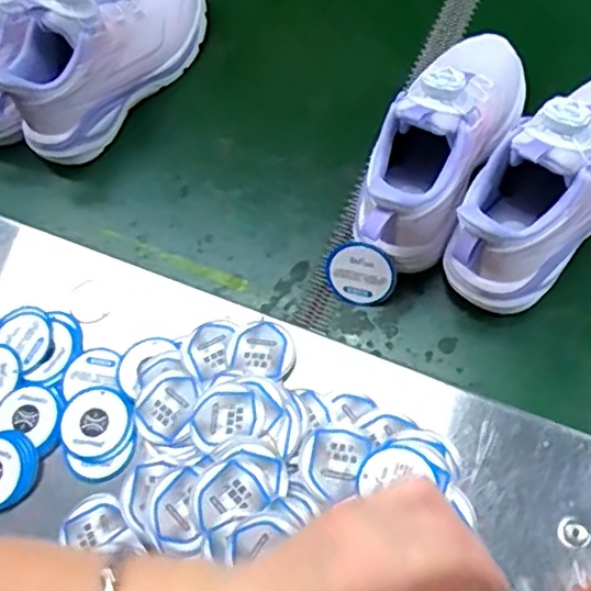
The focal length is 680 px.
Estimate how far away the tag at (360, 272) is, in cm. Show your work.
Edge pixels: (324, 272), (396, 272)
Real size ≈ 5.1 cm
Size in pixels = 396 − 324 = 72 px
Distance from the camera = focal length × real size / size in pixels = 680 × 5.1 / 72 = 48.2 cm
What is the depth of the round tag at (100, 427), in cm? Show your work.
Edge pixels: (60, 423), (132, 423)
Real size ≈ 4.8 cm
Size in pixels = 132 − 60 = 72 px
Distance from the camera = focal length × real size / size in pixels = 680 × 4.8 / 72 = 45.3 cm
